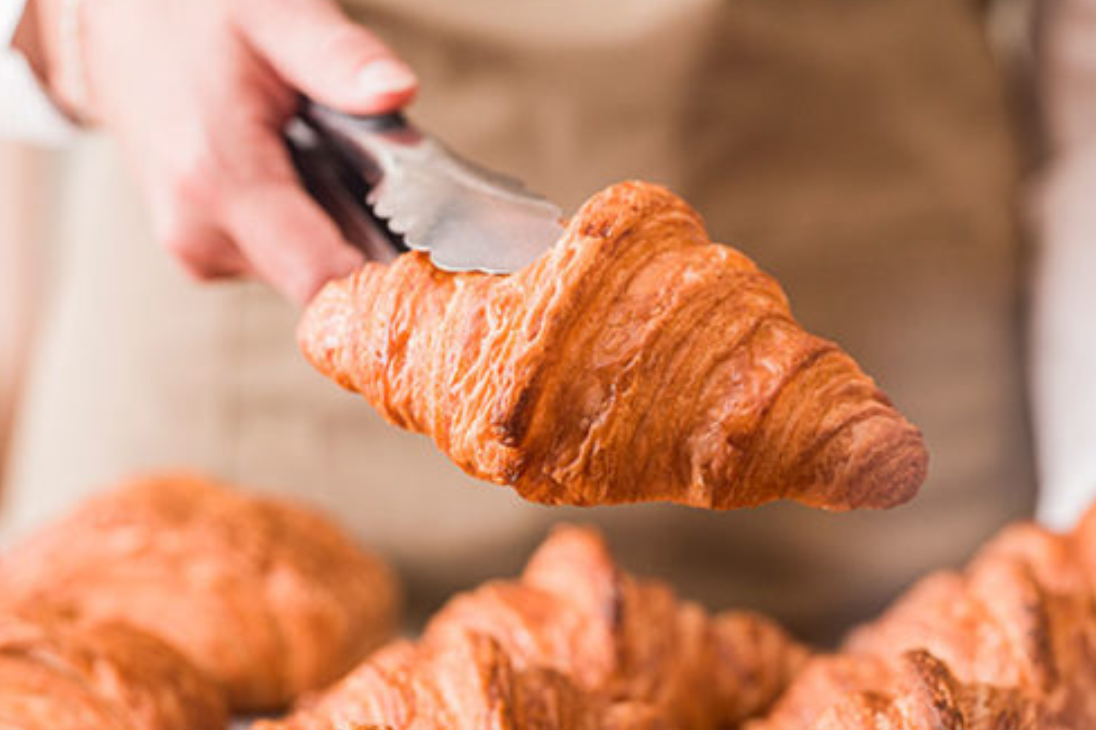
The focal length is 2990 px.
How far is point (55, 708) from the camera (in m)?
0.847
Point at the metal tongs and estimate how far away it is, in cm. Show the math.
Pixel: (416, 192)
Edges: (281, 131), (549, 248)
Size in the image = sqrt((549 - 281)**2 + (248 - 131)**2) = 292 px
True size ~ 7.3 cm
Depth = focal length * true size / size in the image = 2990 * 7.3 / 292 = 74.8 cm
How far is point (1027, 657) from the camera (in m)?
0.864
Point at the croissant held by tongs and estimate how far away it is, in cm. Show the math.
Pixel: (585, 340)
Edges: (297, 169), (919, 484)
Size in the image = sqrt((919 - 297)**2 + (484 - 169)**2) = 697 px
True size ~ 16.4 cm
Depth = focal length * true size / size in the image = 2990 * 16.4 / 697 = 70.4 cm
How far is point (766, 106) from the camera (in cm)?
104.3
